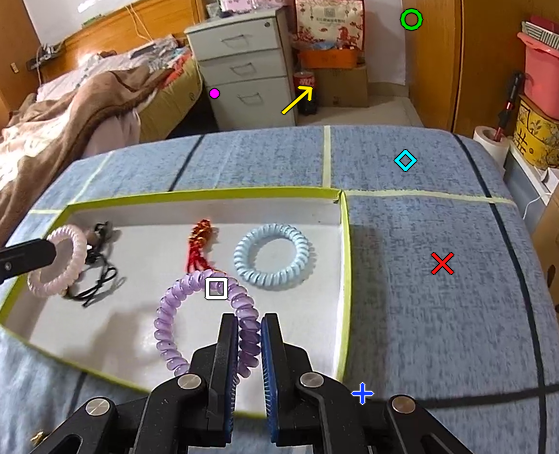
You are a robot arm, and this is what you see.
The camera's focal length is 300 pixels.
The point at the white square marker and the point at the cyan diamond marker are 226 millimetres apart.
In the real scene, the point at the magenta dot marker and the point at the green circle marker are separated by 1015 millimetres, point to point.
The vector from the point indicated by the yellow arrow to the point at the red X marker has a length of 1358 millimetres.
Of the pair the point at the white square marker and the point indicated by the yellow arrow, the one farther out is the point indicated by the yellow arrow.
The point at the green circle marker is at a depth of 1032 millimetres.
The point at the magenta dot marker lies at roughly 1264 millimetres from the camera.
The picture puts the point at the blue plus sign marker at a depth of 138 millimetres.
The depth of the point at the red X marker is 187 millimetres.
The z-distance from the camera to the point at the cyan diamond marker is 268 millimetres.
